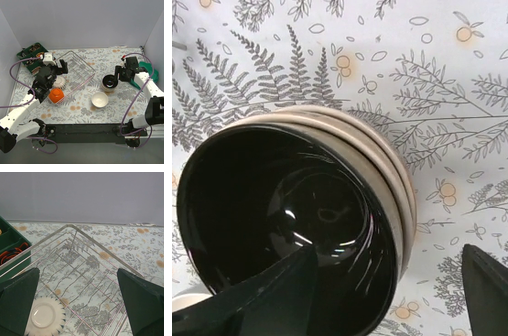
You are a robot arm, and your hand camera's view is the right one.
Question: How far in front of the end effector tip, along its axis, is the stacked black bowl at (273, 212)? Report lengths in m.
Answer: About 0.055 metres.

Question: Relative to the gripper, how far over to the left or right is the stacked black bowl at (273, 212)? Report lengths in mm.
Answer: Roughly 70 millimetres left for the stacked black bowl at (273, 212).

